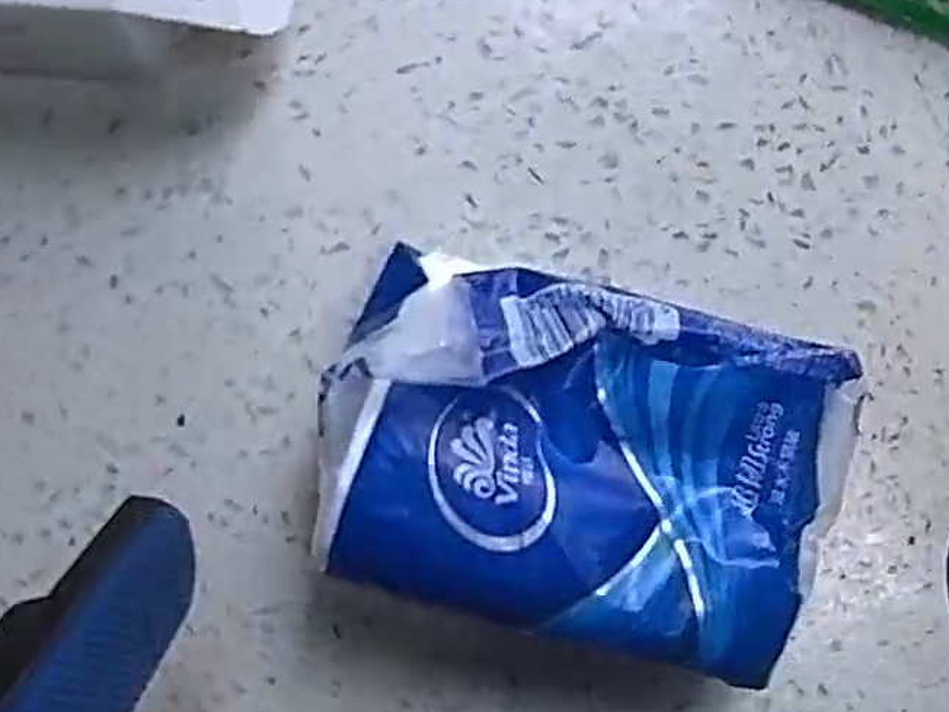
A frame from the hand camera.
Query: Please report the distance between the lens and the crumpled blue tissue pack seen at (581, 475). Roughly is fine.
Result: 0.13 m
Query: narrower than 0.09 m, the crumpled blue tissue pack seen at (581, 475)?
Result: Yes
